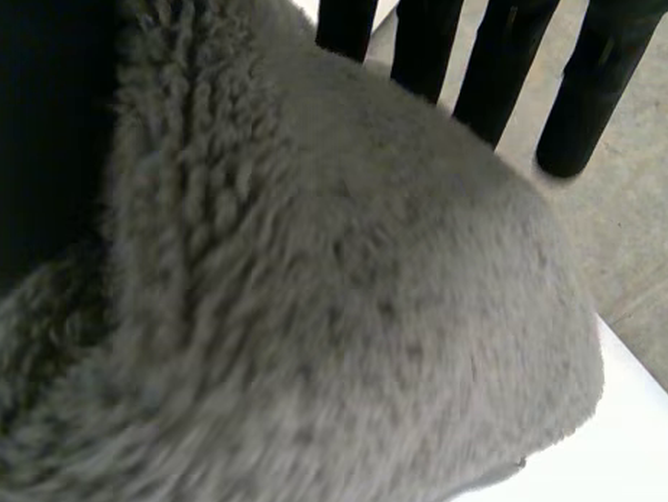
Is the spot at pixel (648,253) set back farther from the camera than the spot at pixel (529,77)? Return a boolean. False
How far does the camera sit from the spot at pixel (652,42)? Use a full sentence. In this image, the depth of the spot at pixel (652,42) is roughly 67.9 cm.
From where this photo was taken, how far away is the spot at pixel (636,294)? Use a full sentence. The distance between the camera and the spot at pixel (636,294) comes out to 65.2 cm.
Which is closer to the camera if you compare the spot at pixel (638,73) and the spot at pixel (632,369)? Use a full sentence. In the depth comparison of the spot at pixel (638,73) and the spot at pixel (632,369), the closer one is the spot at pixel (632,369).
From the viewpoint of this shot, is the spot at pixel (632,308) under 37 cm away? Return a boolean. False
